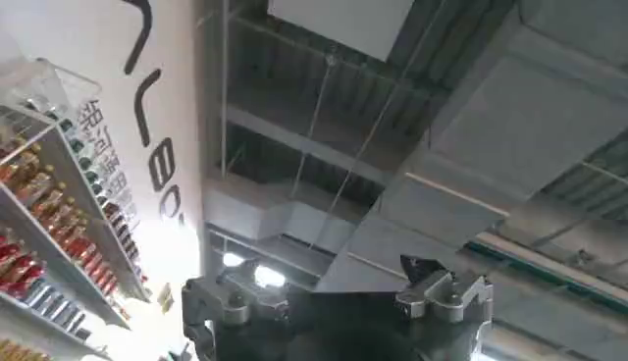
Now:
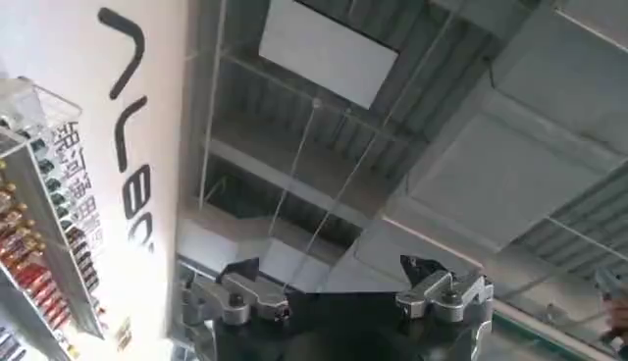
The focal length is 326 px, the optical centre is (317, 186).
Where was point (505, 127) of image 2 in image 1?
[535, 67]
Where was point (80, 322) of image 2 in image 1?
[127, 288]
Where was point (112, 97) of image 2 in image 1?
[127, 72]
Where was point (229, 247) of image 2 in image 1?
[253, 213]
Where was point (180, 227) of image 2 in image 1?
[205, 196]
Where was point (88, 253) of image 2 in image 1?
[125, 226]
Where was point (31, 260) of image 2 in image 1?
[77, 234]
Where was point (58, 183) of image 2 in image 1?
[89, 161]
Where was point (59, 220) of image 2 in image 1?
[95, 196]
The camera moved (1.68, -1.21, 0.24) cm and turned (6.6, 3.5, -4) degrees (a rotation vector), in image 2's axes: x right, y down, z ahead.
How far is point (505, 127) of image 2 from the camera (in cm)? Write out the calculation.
Match in image 1: (535, 67)
Lens distortion: small
Corrected for the turn = (535, 67) rotated by (-6.6, -3.5, 4) degrees = (507, 125)
Shift in x = 507 - 505 = 2 px, too small to triangulate
Depth by eye ≈ 187.3 cm
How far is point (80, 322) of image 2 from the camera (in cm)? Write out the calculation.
Match in image 1: (127, 288)
Lens distortion: small
Corrected for the turn = (127, 288) rotated by (-6.6, -3.5, 4) degrees = (82, 320)
Shift in x = 82 - 80 = 2 px, too small to triangulate
Depth by eye ≈ 317.0 cm
